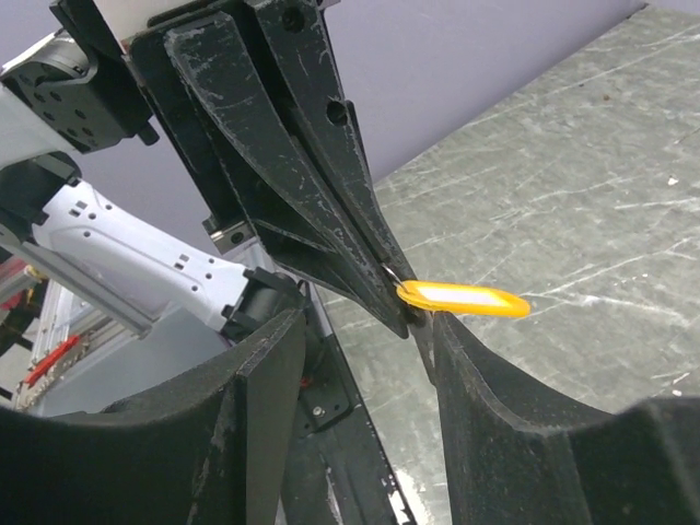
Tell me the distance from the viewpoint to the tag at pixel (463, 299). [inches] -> about 6.0in
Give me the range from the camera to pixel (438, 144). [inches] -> about 30.3in
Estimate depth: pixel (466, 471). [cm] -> about 8.4cm
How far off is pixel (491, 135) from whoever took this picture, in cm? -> about 72.0cm
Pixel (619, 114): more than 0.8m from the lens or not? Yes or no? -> no
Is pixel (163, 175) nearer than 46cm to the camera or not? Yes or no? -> no
